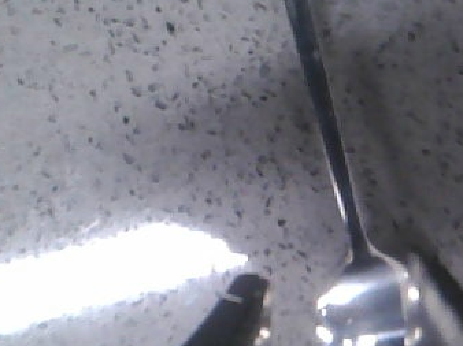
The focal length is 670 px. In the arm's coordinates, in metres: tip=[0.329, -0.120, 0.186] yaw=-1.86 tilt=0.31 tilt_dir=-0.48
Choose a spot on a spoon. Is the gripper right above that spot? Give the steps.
Spoon: at (363, 337)
Going straight down, the gripper lands at: (329, 235)
Offset right in the picture ≈ 0.009 m
Offset up in the picture ≈ -0.029 m
Picture right, in the arm's axes = (cos(yaw), sin(yaw)) = (cos(-1.86), sin(-1.86)) = (-0.285, -0.958)
Picture up, in the arm's axes = (-sin(yaw), cos(yaw)) = (0.958, -0.285)
Move = offset right × picture right + offset up × picture up = 0.009 × (-0.285, -0.958) + (-0.029) × (0.958, -0.285) = (-0.030, 0.000) m
Goal = tip + move = (0.329, -0.120) + (-0.030, 0.000) = (0.299, -0.120) m
Distance to move = √((-0.030)² + 0.000²) = 0.030 m
Lined up (within 0.02 m)? 0.030 ≥ 0.02, so no
